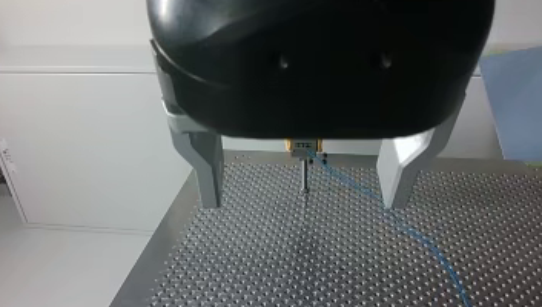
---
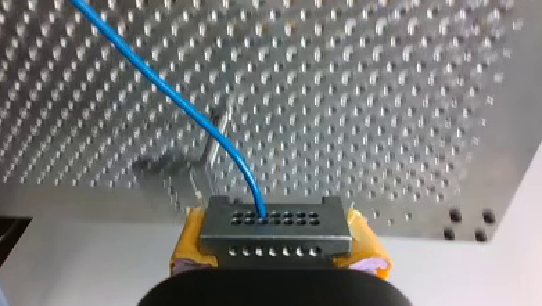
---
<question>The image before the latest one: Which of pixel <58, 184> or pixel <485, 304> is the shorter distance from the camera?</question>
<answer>pixel <485, 304></answer>
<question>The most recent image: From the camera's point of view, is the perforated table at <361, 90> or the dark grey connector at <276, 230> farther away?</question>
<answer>the perforated table</answer>
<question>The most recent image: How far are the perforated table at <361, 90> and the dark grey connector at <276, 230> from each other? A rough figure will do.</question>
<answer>22 centimeters</answer>
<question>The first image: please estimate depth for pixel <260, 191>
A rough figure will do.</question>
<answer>93 centimeters</answer>
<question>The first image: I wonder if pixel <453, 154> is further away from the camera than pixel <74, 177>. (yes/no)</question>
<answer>no</answer>
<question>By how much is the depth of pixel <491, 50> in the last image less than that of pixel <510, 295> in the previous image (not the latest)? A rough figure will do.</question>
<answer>38 centimeters</answer>
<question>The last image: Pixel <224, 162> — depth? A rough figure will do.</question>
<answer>39 centimeters</answer>
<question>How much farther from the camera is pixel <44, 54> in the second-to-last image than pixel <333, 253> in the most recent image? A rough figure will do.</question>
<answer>162 centimeters</answer>
